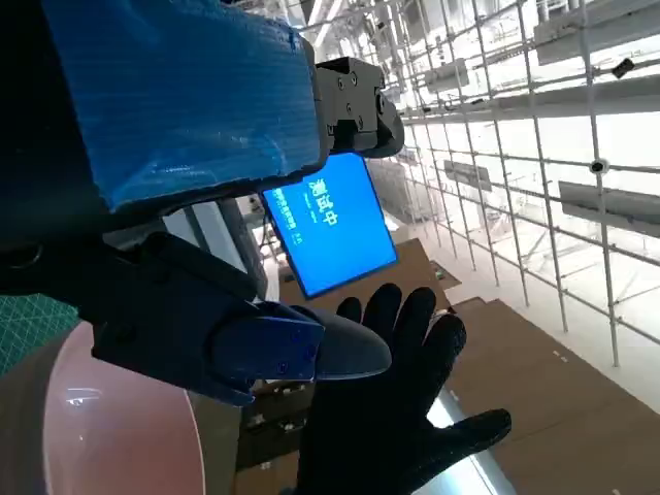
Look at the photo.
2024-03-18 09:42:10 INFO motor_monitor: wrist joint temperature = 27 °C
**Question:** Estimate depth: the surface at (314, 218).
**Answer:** 128 centimetres or so.

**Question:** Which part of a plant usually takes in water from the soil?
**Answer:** The roots

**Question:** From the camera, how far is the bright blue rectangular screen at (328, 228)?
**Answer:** Its depth is about 130 centimetres.

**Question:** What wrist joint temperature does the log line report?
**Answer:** The log reports a wrist joint temperature of 27 °C.

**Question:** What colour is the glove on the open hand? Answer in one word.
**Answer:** Black

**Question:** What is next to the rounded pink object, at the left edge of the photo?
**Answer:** A green mat with grid lines is next to the rounded pink object.

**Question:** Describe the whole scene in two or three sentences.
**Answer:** A dark gripper with a blue-covered part fills the upper left of the view, with an open gloved hand near it. A lit display showing white text stands further back, and a rounded pink object is at the lower left. Behind them is a bright indoor space with a white metal grid and brown surfaces.

